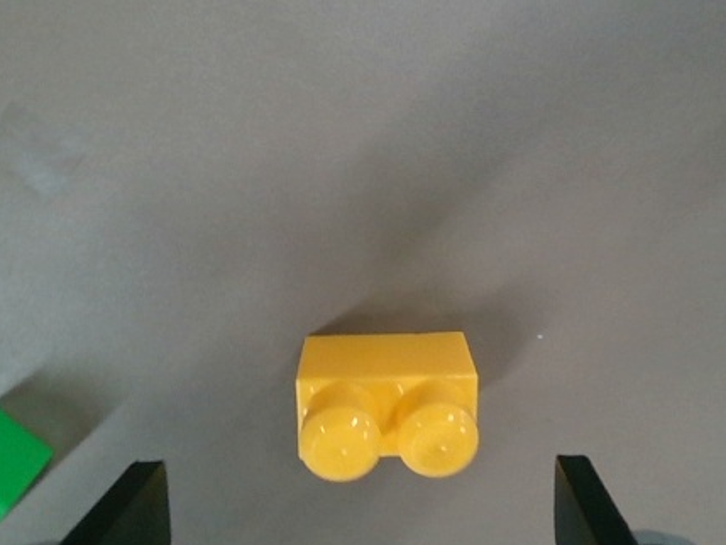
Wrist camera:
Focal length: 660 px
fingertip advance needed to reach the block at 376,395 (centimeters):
6
